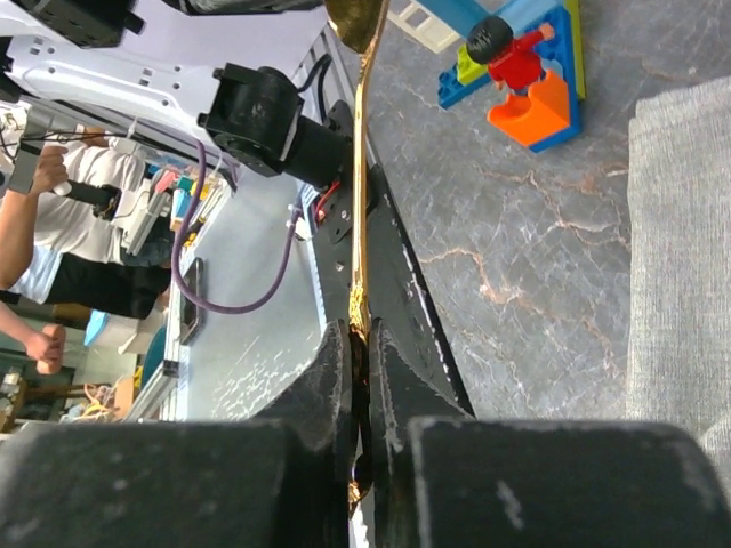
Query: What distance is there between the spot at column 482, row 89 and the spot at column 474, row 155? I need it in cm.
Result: 6.1 centimeters.
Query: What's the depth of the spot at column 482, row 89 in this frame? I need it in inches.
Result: 15.7 inches.
